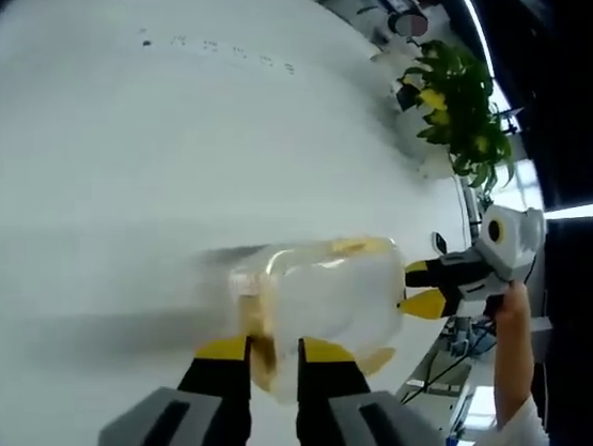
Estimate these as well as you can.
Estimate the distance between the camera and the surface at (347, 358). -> 85 millimeters
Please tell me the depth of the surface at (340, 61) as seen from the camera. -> 424 millimeters
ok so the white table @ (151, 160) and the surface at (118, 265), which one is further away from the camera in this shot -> the white table @ (151, 160)
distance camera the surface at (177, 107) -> 173 millimeters
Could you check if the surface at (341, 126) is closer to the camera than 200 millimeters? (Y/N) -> N
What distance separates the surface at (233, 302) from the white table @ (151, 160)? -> 138 millimeters
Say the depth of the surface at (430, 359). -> 2284 millimeters
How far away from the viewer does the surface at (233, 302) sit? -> 176 millimeters
